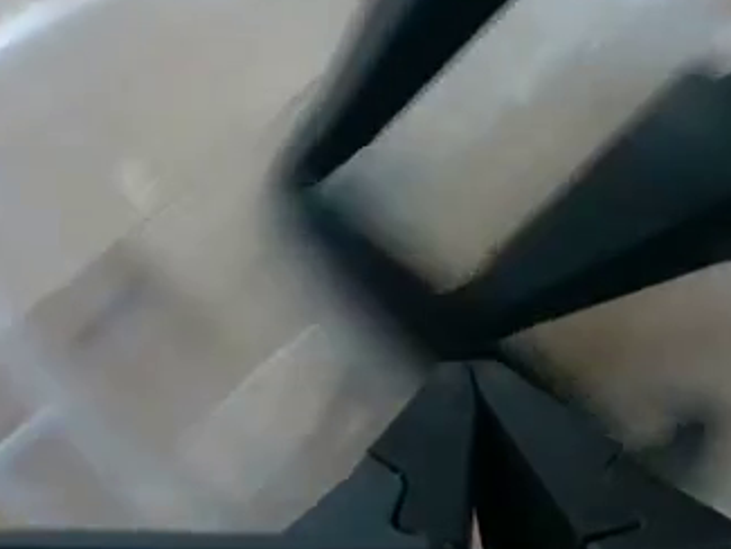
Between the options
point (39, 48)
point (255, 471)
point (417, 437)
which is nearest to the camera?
point (417, 437)

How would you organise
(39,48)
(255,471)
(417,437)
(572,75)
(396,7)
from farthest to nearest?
1. (572,75)
2. (39,48)
3. (255,471)
4. (396,7)
5. (417,437)

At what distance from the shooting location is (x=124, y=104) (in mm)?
161

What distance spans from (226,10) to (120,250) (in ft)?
0.23

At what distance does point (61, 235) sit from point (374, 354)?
6.7 cm

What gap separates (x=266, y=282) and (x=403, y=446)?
0.08 metres

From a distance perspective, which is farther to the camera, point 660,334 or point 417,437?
point 660,334

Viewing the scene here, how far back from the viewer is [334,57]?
0.18 m

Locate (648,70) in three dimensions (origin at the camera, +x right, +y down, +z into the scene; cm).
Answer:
(8.4, -6.0, 21.1)

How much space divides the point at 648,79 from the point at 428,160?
3.19 inches

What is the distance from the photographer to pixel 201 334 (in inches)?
5.77

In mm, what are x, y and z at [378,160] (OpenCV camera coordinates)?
(3, -27, 173)

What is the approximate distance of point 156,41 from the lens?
0.17m

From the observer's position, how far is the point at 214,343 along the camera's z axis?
14.6 centimetres

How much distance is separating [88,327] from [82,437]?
0.069 ft

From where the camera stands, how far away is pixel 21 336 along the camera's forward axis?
0.451 feet

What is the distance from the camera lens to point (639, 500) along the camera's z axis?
6.3 centimetres

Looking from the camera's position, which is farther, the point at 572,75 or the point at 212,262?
the point at 572,75

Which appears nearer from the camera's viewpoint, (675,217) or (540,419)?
(540,419)

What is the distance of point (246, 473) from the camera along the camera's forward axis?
13.9cm

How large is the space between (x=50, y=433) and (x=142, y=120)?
0.224ft

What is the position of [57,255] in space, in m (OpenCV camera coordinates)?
(-0.060, -0.004, 0.145)

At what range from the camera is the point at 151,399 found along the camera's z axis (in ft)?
0.46
